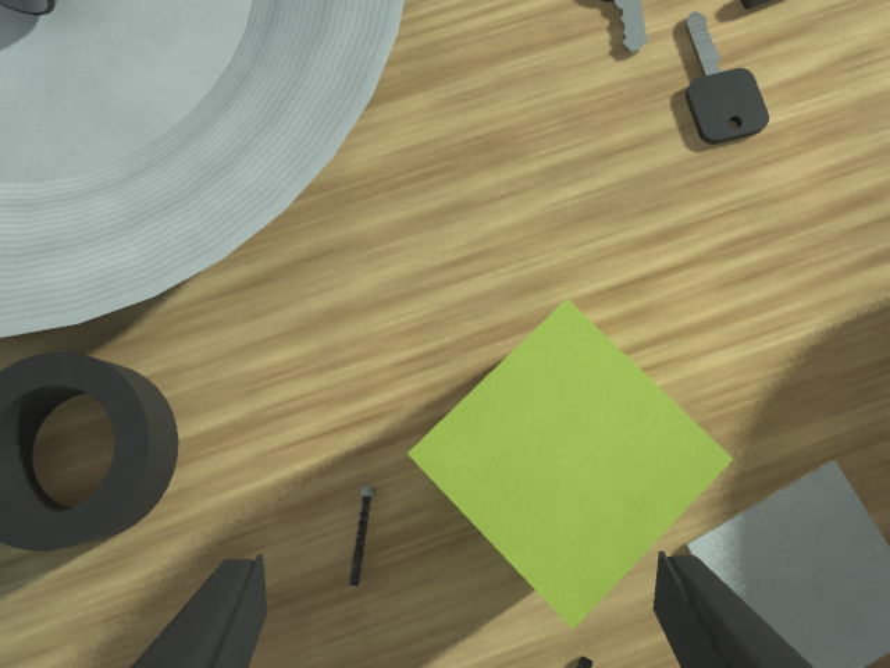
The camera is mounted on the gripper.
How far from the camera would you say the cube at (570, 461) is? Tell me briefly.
5.5 inches.
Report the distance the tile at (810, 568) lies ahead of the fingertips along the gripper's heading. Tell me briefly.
Something like 1.9 inches.
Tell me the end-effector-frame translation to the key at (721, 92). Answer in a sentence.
Go 3.2 inches right, 3.6 inches up and 4.3 inches forward.
